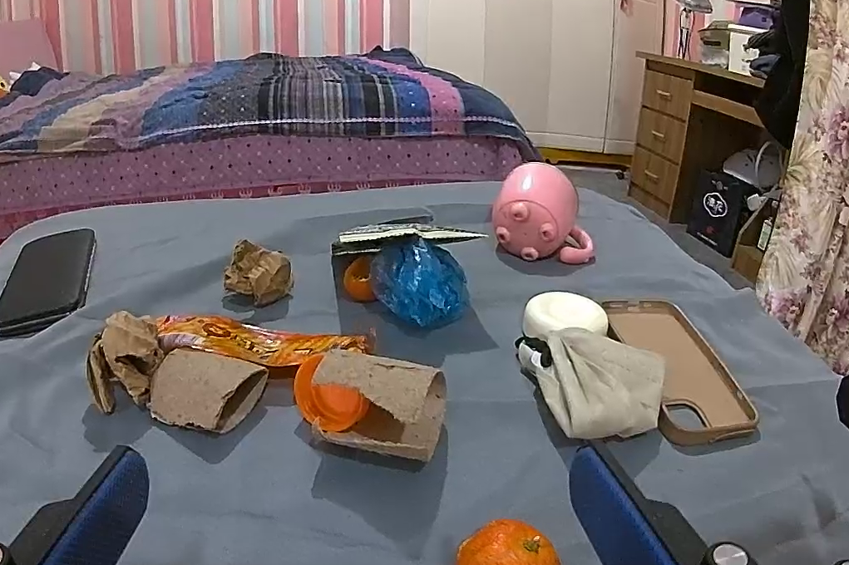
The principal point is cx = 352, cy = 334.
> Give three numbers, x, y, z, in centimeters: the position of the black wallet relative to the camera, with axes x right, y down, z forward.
(-26.2, -3.4, 39.2)
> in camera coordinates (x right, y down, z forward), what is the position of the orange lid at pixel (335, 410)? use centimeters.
(-1.0, 5.2, 25.4)
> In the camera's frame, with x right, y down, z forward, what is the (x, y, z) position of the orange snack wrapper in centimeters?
(-8.4, 1.8, 31.3)
